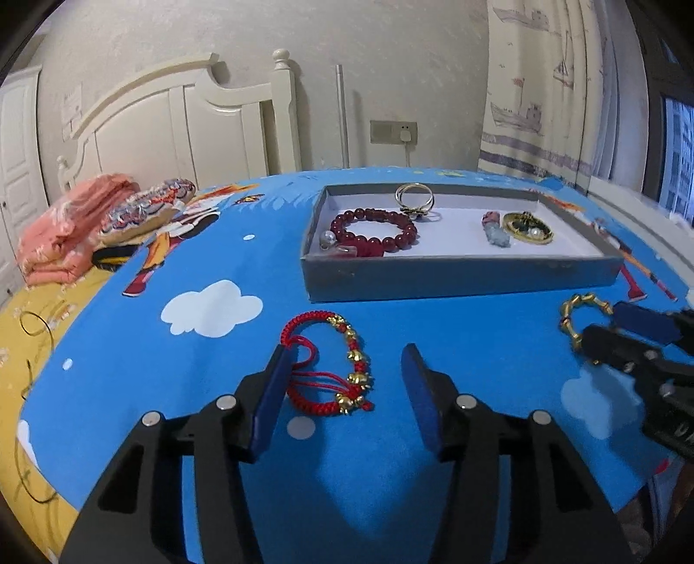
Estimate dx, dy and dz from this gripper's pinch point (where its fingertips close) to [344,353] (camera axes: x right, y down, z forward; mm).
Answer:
(-1, 2, 10)

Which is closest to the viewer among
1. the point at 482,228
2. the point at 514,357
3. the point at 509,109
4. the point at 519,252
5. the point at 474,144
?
the point at 514,357

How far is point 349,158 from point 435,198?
74.0 centimetres

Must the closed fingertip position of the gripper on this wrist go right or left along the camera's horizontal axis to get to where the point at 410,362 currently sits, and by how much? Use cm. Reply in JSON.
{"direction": "right", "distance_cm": 2.8}

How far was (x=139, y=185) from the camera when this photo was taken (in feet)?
2.985

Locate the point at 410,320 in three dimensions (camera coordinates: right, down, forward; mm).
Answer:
(39, 21, 157)

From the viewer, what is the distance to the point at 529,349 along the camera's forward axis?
0.419 feet

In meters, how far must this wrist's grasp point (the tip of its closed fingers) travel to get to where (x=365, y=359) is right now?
0.011

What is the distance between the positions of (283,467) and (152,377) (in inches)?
3.93

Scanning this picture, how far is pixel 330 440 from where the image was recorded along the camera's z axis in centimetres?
10.0

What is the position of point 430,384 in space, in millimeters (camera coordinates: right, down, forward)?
(31, 36, 89)

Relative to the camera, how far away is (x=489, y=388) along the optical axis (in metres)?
0.113

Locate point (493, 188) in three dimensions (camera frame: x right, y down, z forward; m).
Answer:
(0.186, -0.122, 0.285)

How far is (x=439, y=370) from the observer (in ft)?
0.413

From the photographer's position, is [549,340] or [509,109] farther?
[509,109]

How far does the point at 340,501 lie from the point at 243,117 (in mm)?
1057

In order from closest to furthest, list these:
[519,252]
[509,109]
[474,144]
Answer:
[519,252] → [509,109] → [474,144]

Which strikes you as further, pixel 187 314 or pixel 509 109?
pixel 509 109

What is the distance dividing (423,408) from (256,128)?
101.4 centimetres

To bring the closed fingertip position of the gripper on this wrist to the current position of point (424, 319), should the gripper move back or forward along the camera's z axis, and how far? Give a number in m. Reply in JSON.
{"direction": "forward", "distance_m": 0.026}

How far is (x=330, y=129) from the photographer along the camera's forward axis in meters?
0.865

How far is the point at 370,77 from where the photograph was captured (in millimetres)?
742

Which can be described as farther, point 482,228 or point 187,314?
point 482,228

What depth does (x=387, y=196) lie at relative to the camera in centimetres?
29.5

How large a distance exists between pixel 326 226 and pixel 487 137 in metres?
0.722

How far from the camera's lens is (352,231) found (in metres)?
0.253

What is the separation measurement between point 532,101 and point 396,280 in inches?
31.16
